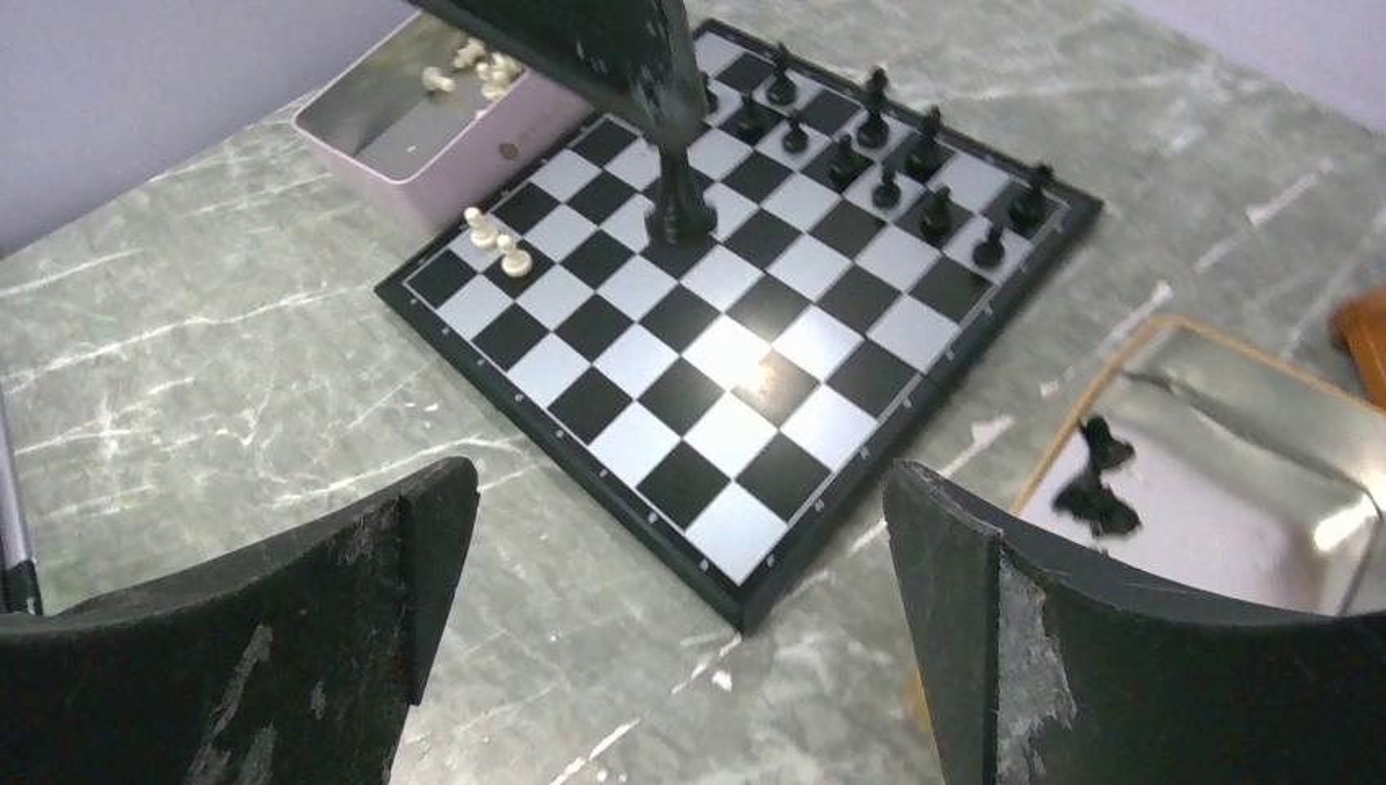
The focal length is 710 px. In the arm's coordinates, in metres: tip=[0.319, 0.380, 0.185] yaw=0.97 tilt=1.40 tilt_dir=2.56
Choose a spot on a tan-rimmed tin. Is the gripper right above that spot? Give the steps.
Tan-rimmed tin: pixel (1259, 475)
Where the gripper would land: (742, 640)
Gap right in the image ≈ 0.222 m
Gap up in the image ≈ 0.061 m
Image right, in the arm's axes = (cos(yaw), sin(yaw)) = (cos(0.97), sin(0.97)) = (0.565, 0.825)
Image up, in the arm's axes = (-sin(yaw), cos(yaw)) = (-0.825, 0.565)
Move = gap right · image right + gap up · image up = 0.222 · (0.565, 0.825) + 0.061 · (-0.825, 0.565) = (0.075, 0.218) m
New position = tip + move = (0.319, 0.380) + (0.075, 0.218) = (0.394, 0.598) m
Length of the move = √(0.075² + 0.218²) = 0.231 m
Lined up (within 0.02 m)? 0.231 ≥ 0.02, so no
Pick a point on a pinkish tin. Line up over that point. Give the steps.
Pinkish tin: pixel (409, 123)
Where the gripper would land: (742, 640)
Gap right in the image ≈ -0.222 m
Gap up in the image ≈ 0.345 m
Image right, in the arm's axes = (cos(yaw), sin(yaw)) = (cos(0.97), sin(0.97)) = (0.565, 0.825)
Image up, in the arm's axes = (-sin(yaw), cos(yaw)) = (-0.825, 0.565)
Move = gap right · image right + gap up · image up = -0.222 · (0.565, 0.825) + 0.345 · (-0.825, 0.565) = (-0.410, 0.012) m
New position = tip + move = (0.319, 0.380) + (-0.410, 0.012) = (-0.091, 0.392) m
Length of the move = √((-0.410)² + 0.012²) = 0.410 m
Lined up to begin with (within 0.02 m)? 0.410 ≥ 0.02, so no
